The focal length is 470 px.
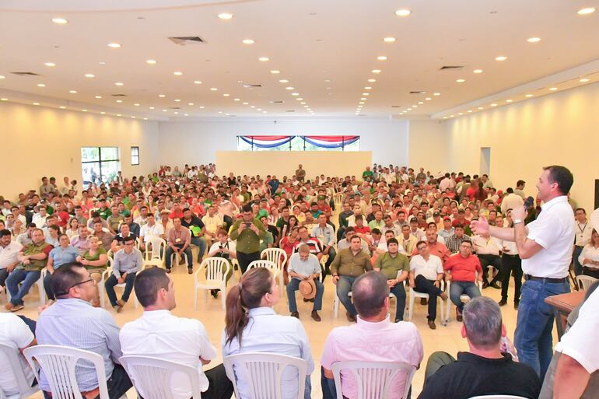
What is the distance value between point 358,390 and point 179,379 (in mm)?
1025

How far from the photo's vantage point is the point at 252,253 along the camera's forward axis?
24.5 feet

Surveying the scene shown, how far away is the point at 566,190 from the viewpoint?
2912 mm

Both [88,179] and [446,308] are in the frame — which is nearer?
[446,308]

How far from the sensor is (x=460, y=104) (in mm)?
18203

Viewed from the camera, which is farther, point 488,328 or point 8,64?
point 8,64

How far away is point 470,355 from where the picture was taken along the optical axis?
2.12 meters

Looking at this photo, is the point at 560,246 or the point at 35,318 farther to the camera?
the point at 35,318

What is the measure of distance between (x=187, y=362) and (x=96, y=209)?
897 cm

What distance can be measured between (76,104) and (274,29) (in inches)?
497

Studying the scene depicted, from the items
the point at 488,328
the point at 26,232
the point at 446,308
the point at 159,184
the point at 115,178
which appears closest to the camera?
the point at 488,328

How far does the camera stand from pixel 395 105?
18.3m

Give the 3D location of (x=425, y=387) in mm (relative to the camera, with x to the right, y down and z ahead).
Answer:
(576, 857, 2133)

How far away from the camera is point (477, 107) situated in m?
17.2

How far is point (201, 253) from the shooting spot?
938cm

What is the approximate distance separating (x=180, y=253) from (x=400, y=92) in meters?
8.27

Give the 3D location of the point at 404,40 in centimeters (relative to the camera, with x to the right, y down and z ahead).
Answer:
(156, -238, 700)

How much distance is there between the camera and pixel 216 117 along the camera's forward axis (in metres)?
26.3

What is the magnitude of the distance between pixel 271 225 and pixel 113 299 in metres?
3.55

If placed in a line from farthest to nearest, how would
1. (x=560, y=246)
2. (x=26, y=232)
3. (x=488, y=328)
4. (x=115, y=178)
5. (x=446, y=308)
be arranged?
1. (x=115, y=178)
2. (x=26, y=232)
3. (x=446, y=308)
4. (x=560, y=246)
5. (x=488, y=328)

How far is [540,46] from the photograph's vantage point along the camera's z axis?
295 inches

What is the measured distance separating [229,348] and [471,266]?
4240mm

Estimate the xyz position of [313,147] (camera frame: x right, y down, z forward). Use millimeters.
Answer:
(860, -3116, 28000)
